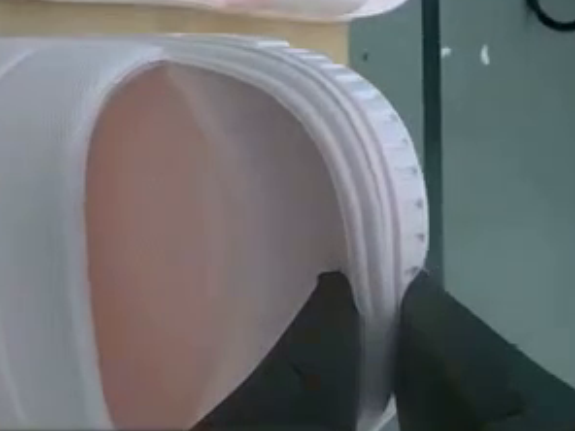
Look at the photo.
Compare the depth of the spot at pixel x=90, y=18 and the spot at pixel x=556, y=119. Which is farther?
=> the spot at pixel x=556, y=119
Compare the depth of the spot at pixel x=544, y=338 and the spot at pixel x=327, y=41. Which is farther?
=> the spot at pixel x=544, y=338
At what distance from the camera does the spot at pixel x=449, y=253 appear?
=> ~1.8 m
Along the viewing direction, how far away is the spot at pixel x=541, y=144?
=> ~2.0 m
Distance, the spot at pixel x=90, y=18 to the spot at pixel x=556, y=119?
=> ~2.1 m
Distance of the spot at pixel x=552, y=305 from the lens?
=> ~2.1 m
